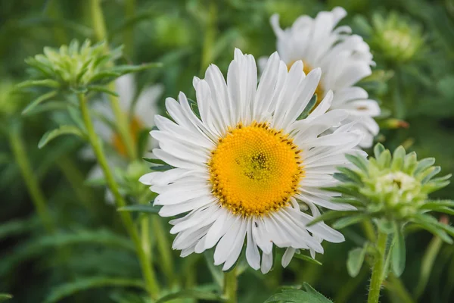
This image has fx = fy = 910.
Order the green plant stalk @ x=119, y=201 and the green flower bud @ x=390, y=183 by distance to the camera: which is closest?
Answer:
the green flower bud
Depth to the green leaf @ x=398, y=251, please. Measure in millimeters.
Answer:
227 mm
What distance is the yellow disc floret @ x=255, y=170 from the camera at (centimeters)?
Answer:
25.5 cm
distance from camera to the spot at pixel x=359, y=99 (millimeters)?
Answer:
285 mm
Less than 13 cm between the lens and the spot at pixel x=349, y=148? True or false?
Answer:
false
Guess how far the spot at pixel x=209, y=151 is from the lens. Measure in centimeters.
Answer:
25.6 cm
